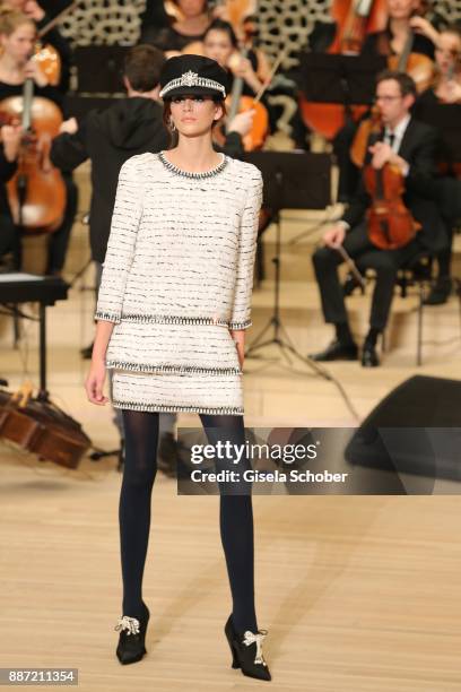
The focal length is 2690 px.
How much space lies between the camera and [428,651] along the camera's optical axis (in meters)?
6.27

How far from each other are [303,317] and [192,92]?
26.3 feet

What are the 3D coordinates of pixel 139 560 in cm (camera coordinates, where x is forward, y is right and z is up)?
(598, -20, -48)

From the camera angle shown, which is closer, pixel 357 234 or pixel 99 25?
pixel 357 234

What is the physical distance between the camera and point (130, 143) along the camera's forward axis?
28.9 ft

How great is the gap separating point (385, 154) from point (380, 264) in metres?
0.59

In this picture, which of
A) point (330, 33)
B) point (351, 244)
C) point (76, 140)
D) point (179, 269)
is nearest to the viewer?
point (179, 269)

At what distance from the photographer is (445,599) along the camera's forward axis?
22.8 feet

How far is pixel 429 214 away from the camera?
42.2ft

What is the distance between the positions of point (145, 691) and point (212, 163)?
3.72 feet

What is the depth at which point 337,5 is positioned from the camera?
608 inches

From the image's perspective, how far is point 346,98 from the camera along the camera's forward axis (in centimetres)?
1395

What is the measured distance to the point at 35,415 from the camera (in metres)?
8.98

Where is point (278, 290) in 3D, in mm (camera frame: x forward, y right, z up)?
(13711, 244, 285)

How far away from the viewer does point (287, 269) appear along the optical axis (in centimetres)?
1490

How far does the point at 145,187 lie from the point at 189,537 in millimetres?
2426

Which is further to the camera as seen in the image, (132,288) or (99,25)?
(99,25)

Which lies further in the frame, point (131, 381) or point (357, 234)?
point (357, 234)

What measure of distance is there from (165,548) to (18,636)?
55.1 inches

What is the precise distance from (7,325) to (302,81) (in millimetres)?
2145

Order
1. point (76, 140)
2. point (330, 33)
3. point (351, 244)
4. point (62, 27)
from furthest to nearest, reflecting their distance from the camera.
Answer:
1. point (62, 27)
2. point (330, 33)
3. point (351, 244)
4. point (76, 140)

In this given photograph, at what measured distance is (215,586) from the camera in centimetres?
711

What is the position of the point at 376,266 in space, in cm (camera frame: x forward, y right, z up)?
(1263, 69, 37)
